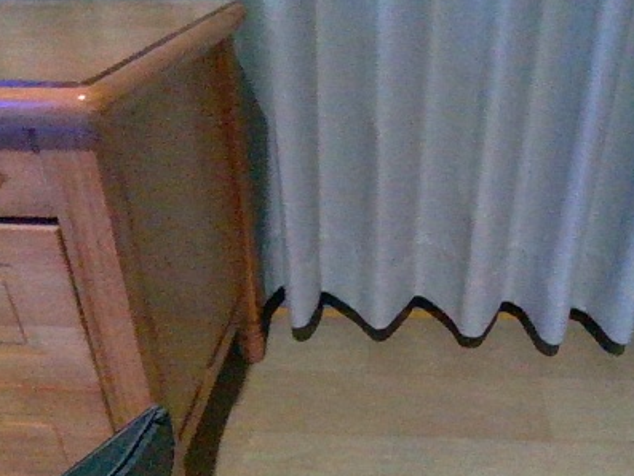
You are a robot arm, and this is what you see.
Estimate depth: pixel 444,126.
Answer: I'd say 85.9cm.
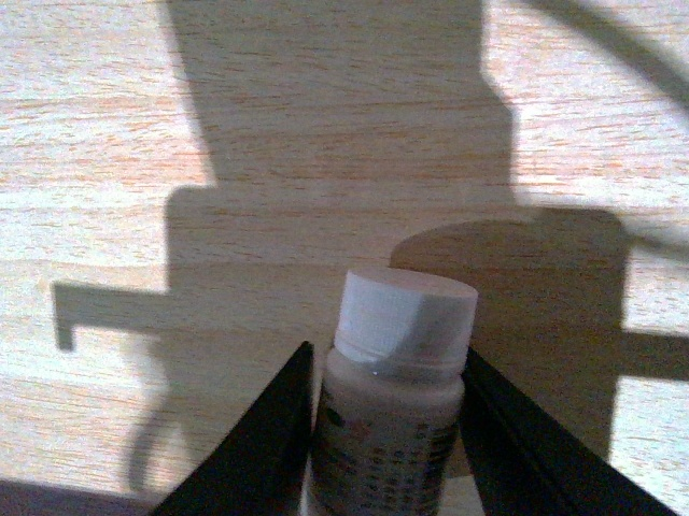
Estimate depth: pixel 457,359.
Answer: I'd say 8.1cm.
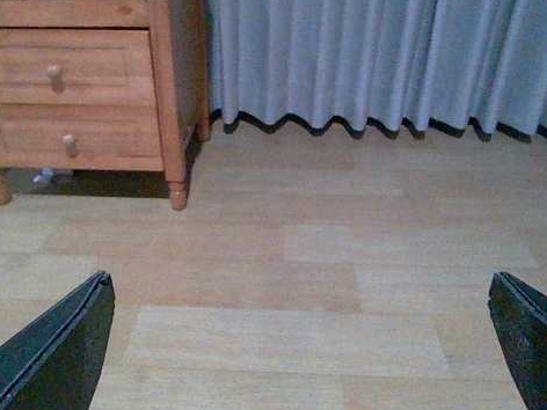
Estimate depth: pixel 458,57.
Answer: I'd say 121.2cm.
